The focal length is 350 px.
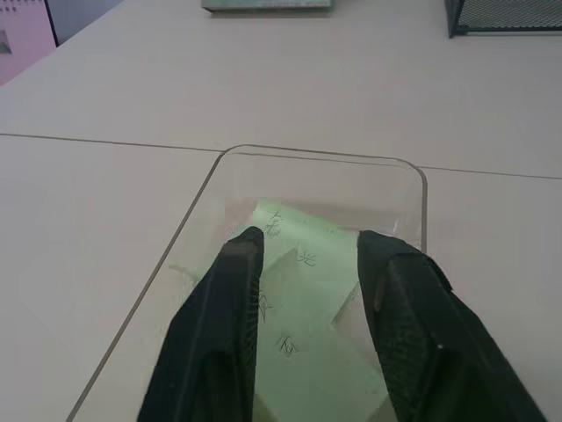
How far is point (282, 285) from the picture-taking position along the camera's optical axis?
183 millimetres

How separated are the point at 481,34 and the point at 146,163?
1.221 feet

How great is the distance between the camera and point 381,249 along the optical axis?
0.081 metres

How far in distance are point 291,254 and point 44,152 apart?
23.9cm

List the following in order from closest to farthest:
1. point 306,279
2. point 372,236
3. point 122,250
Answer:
point 372,236, point 306,279, point 122,250

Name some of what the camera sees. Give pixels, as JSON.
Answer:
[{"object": "green note", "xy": [310, 264]}]

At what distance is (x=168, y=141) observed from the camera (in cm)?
28.4

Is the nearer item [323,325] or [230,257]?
[230,257]

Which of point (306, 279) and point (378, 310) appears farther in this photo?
point (306, 279)

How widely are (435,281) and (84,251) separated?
0.209 metres

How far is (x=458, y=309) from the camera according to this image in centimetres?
6.4

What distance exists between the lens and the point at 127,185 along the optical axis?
0.250m

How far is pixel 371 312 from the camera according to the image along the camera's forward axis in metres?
0.085

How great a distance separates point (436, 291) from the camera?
66 mm

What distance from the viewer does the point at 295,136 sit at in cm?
27.1

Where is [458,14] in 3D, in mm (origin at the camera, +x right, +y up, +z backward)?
(189, 211, -358)

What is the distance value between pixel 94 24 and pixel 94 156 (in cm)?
35.7

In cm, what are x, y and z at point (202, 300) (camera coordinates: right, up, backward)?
(-1.5, -1.7, -6.8)
